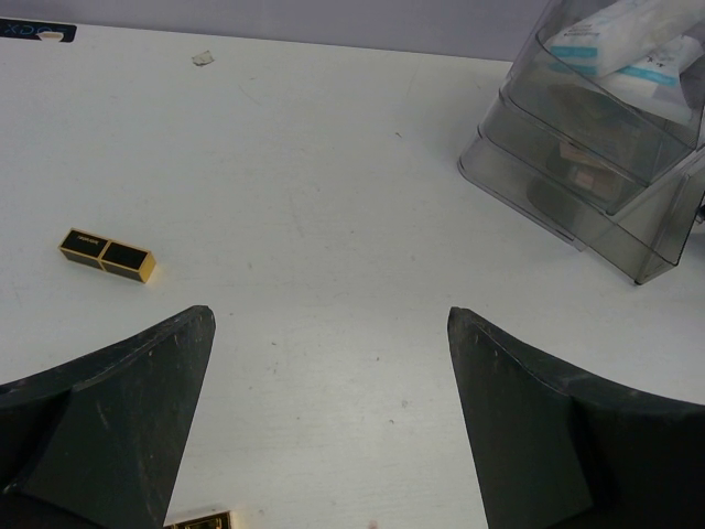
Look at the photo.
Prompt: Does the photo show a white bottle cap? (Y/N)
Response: N

Prompt: Where in the image can you see a black-gold tube?
Response: [107, 255]

